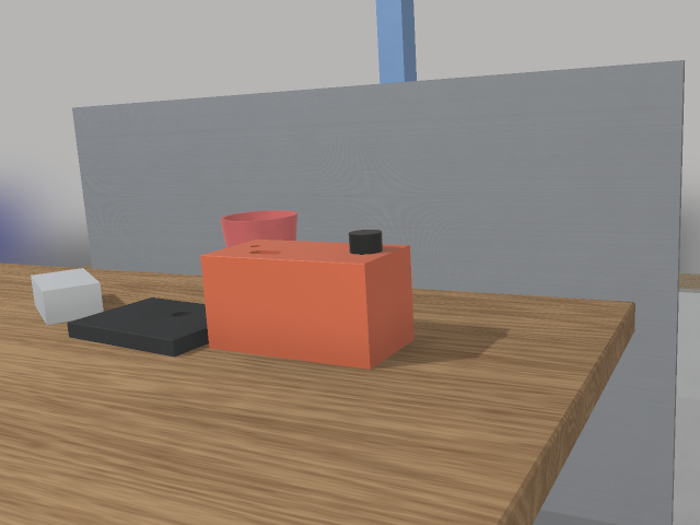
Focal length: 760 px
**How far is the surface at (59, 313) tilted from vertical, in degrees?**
0

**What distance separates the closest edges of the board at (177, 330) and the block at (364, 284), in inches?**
0.2

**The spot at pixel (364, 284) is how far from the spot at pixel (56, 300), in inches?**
13.9

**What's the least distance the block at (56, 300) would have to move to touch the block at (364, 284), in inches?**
7.0

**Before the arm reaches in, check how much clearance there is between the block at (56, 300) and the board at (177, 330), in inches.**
1.4

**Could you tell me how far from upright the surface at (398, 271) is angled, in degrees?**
0

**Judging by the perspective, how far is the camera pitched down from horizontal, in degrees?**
11

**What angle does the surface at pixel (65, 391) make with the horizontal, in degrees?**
0

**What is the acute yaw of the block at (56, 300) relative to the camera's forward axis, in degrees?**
28

